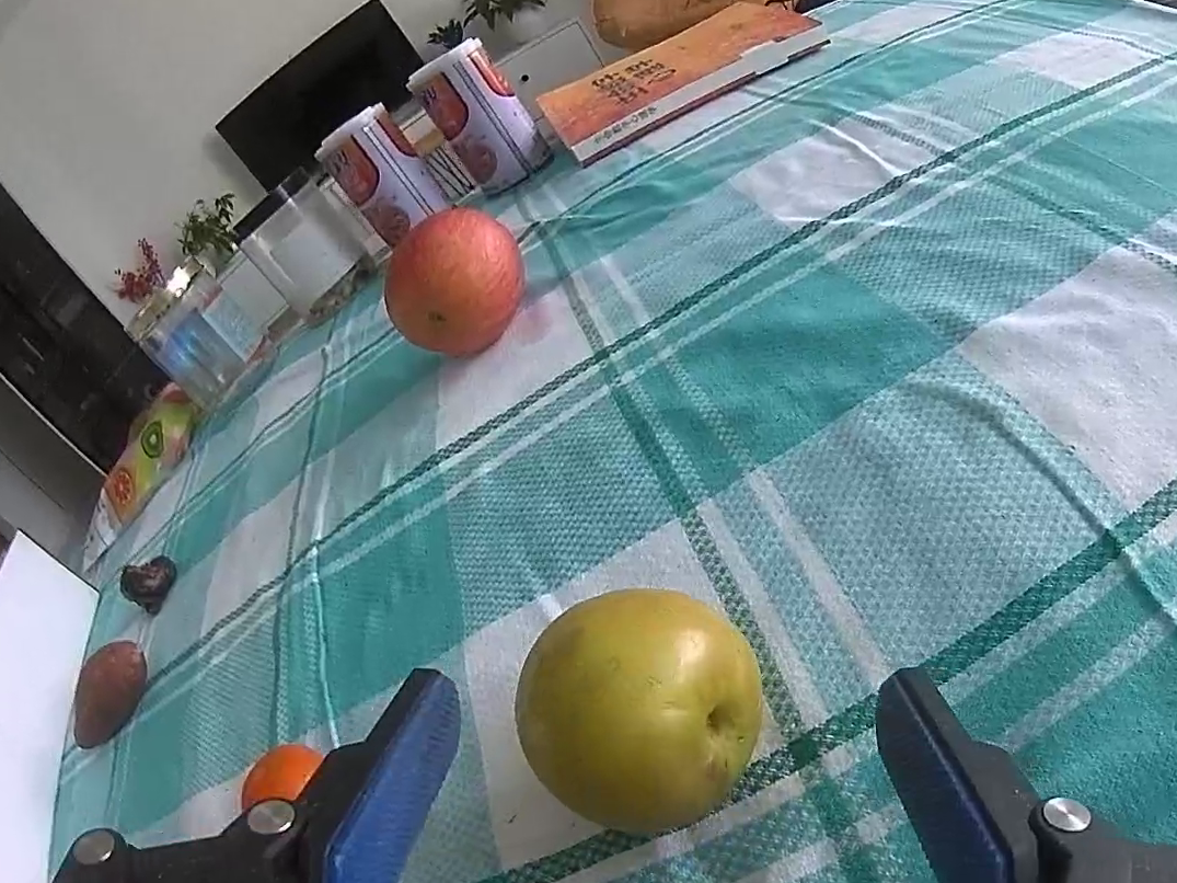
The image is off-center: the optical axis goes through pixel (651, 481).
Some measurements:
Query: Express the location of the red apple relative to the camera as a 3D vector in centimeters, with the axes being x right, y down, z forward.
Result: -9.0, -9.5, 26.8
Query: How is the yellow pear positioned relative to the camera? Give its x, y, z in centimeters, where the axes are x right, y down, z forward.
Result: -0.4, 3.5, 11.1
